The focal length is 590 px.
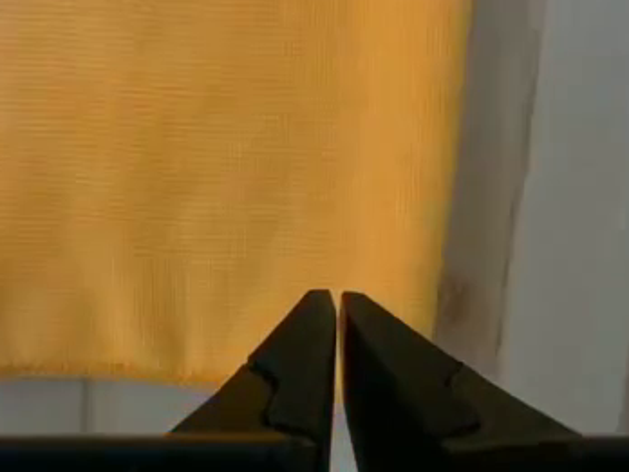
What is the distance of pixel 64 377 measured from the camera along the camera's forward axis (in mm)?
196

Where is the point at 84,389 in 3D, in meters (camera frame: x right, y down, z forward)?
(-0.079, 0.052, 0.198)

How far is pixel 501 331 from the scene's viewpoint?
0.670 feet

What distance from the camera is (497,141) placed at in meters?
0.192

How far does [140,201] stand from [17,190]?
4.0 cm

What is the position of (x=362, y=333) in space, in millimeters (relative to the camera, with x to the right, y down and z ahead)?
(7, 14, 86)

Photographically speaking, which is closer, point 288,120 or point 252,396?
point 252,396

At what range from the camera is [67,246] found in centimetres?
18.7

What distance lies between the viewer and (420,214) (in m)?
0.189

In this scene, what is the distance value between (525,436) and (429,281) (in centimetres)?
13.7

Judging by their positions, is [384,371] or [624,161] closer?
[384,371]

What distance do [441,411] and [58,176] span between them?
156 mm

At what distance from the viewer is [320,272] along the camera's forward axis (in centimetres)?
19.4

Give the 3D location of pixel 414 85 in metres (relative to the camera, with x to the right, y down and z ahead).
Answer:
(0.031, -0.047, 0.182)

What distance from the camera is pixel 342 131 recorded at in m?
0.185

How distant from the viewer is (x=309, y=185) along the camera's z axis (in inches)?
7.41

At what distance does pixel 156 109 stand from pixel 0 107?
49 mm

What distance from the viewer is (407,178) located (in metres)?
0.188

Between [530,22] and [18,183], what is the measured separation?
0.170m

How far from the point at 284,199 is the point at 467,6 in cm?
8.2
